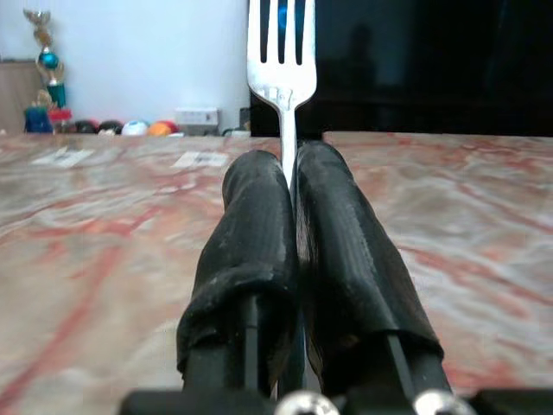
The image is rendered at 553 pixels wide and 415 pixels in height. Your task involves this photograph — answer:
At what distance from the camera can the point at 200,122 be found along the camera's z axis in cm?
133.1

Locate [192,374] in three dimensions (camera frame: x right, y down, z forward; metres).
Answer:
(-0.015, 0.031, 0.063)

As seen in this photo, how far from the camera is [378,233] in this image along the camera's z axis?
0.073 m

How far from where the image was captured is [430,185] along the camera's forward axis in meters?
0.555

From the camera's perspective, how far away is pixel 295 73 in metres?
0.117

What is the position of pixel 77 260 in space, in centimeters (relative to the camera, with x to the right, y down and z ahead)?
(-21.1, 6.0, 37.3)

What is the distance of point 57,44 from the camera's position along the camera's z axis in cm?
129.4

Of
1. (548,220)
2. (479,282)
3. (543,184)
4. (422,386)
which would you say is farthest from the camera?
(543,184)

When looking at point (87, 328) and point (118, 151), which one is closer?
point (87, 328)

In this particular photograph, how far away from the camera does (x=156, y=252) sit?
389 mm

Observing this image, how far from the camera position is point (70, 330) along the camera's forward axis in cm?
28.1

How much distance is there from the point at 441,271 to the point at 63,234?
429mm

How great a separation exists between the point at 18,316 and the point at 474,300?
0.393 meters

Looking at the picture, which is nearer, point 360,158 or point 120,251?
point 120,251

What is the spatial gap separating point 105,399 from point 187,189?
0.369m

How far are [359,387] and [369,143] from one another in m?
0.786

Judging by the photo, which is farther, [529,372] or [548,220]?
[548,220]

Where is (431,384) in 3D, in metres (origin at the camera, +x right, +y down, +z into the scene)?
(0.029, 0.033, 0.064)

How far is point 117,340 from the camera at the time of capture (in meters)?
0.273

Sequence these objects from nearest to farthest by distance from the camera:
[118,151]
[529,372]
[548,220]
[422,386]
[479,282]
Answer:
[422,386], [529,372], [479,282], [548,220], [118,151]

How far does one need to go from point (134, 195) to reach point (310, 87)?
1.571ft

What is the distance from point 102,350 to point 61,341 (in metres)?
0.036

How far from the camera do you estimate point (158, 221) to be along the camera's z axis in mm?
457
